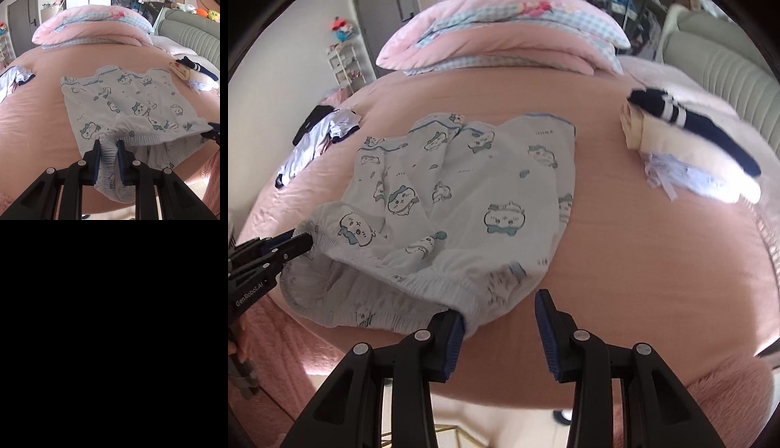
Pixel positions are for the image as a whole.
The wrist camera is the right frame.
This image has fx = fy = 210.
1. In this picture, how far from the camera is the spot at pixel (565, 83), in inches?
17.5
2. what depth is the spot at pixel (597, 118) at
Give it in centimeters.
32.3
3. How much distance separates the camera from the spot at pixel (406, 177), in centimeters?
23.7
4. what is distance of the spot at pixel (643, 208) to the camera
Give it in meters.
0.206
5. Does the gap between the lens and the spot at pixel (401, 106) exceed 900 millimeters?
no
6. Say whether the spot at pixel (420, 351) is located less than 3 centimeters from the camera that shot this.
no
